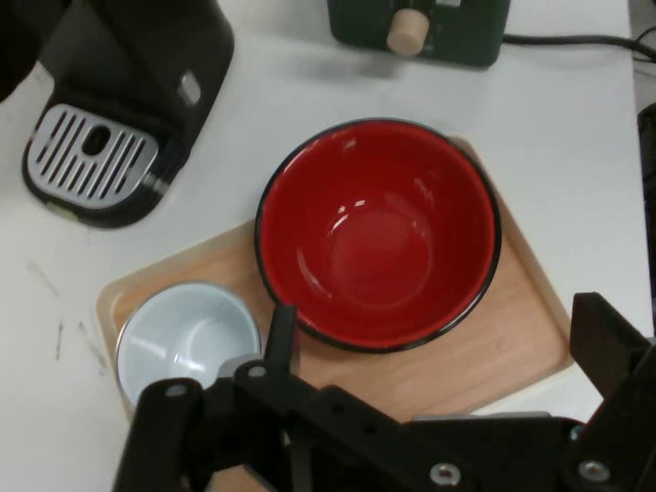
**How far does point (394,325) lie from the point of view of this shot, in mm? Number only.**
410

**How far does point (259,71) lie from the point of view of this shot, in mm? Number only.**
514

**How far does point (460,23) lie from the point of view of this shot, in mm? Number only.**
440

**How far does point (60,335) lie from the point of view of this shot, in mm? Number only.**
462

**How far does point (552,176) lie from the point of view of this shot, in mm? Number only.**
461

